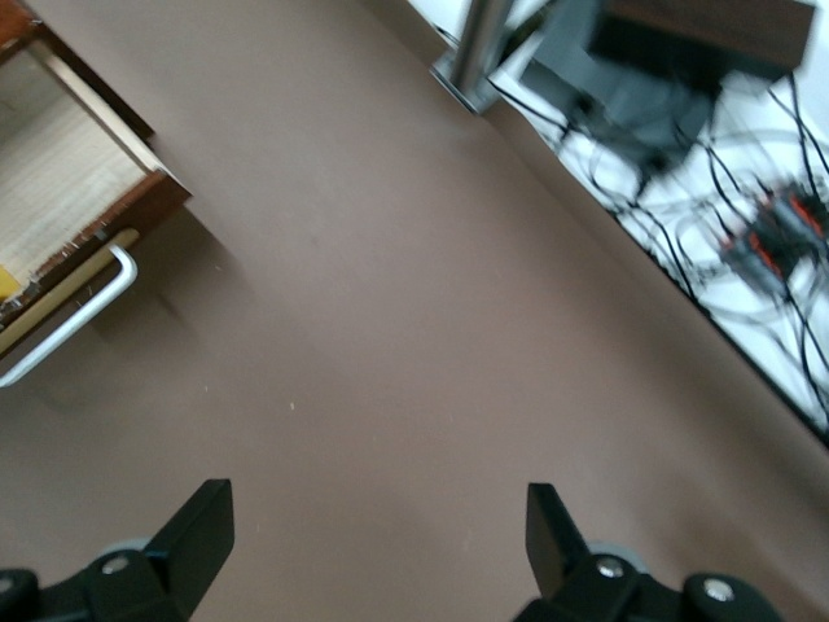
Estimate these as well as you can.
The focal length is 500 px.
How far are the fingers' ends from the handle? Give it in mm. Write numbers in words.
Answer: four hundred fourteen millimetres
